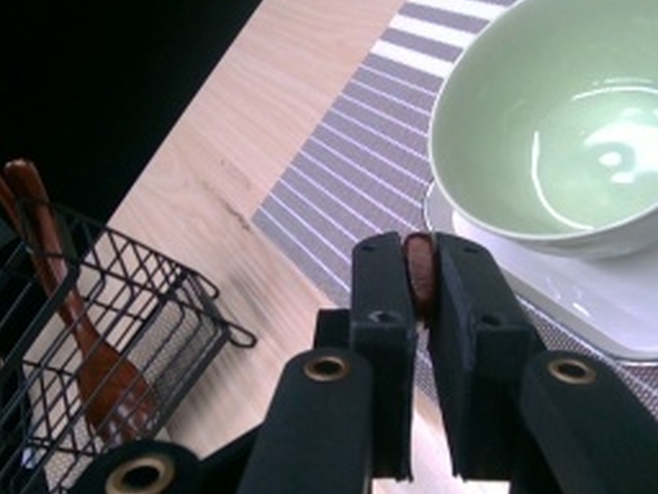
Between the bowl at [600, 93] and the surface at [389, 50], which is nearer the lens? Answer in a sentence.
It's the bowl at [600, 93].
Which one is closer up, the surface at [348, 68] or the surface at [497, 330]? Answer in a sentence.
That's the surface at [497, 330].
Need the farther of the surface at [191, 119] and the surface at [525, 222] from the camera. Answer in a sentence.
The surface at [191, 119] sits farther back.
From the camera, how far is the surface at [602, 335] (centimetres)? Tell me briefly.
Roughly 22.7 cm from the viewpoint.
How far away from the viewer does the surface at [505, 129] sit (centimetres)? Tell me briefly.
About 25.9 cm from the camera.
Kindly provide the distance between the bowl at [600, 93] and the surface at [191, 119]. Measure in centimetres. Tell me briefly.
About 39.8 cm apart.
